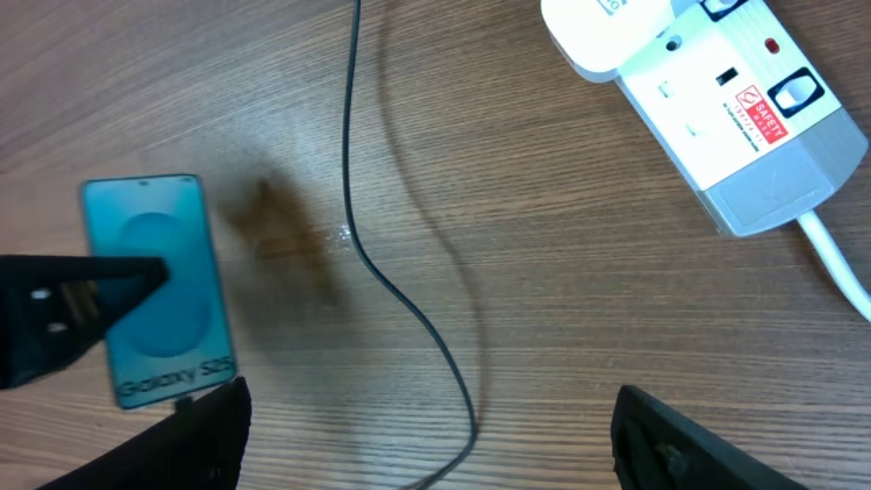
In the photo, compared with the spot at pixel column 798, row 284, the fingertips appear lower.
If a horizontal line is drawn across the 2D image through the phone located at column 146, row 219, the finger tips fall below it.
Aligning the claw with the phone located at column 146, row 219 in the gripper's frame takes 186 millimetres left and 32 millimetres down.
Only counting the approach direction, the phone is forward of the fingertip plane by 191 millimetres.
